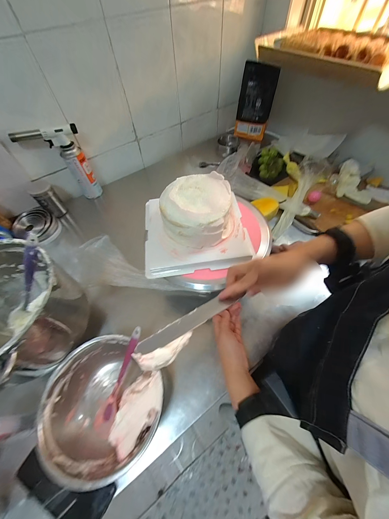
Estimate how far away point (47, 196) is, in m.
0.656
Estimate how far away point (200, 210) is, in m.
0.390
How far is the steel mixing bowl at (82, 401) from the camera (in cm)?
38.5
